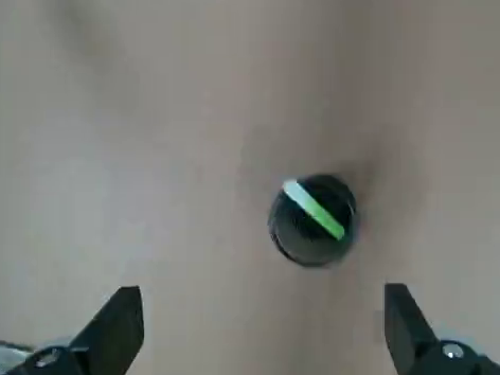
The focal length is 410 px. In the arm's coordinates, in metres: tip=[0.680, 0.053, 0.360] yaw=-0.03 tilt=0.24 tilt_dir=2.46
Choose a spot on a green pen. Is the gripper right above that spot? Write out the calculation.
Green pen: pixel (315, 209)
Going straight down, the gripper lands at: (336, 197)
Offset right in the image ≈ -0.019 m
Offset up in the image ≈ -0.008 m
Image right, in the arm's axes = (cos(yaw), sin(yaw)) = (cos(-0.03), sin(-0.03)) = (1.000, -0.030)
Image up, in the arm's axes = (-sin(yaw), cos(yaw)) = (0.030, 1.000)
Move = offset right × image right + offset up × image up = -0.019 × (1.000, -0.030) + (-0.008) × (0.030, 1.000) = (-0.019, -0.007) m
Target = tip + move = (0.680, 0.053) + (-0.019, -0.007) = (0.661, 0.046) m
Distance to move = √((-0.019)² + (-0.007)²) = 0.02025 m
Lined up (within 0.02 m)? 0.02025 ≥ 0.02, so no
